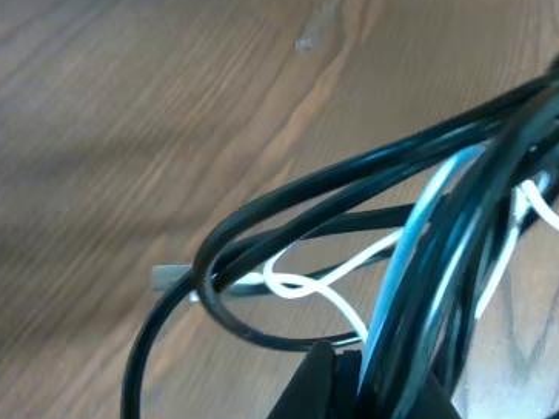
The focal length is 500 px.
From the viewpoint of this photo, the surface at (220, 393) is 33.1 centimeters away.
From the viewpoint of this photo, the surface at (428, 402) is 6.7 centimeters away.
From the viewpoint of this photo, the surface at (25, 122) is 38.8 centimeters away.
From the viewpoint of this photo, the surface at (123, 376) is 32.9 centimeters away.
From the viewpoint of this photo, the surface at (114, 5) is 43.7 centimeters away.
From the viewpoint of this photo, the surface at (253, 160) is 39.6 centimeters away.
